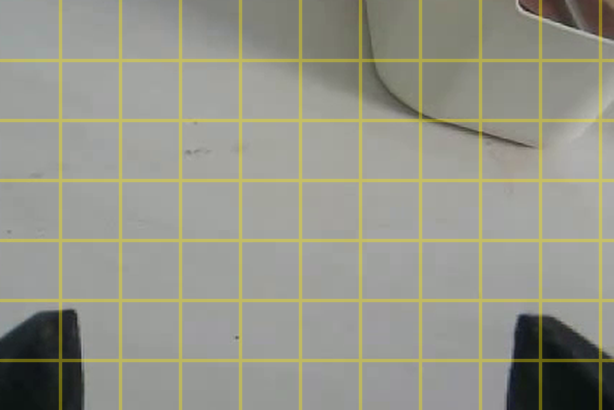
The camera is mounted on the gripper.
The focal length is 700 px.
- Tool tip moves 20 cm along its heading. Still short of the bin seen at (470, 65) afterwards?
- yes
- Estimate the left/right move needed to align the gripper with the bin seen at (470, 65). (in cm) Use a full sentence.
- To be in line with the bin seen at (470, 65), the fingertips should slide 10.2 cm right.
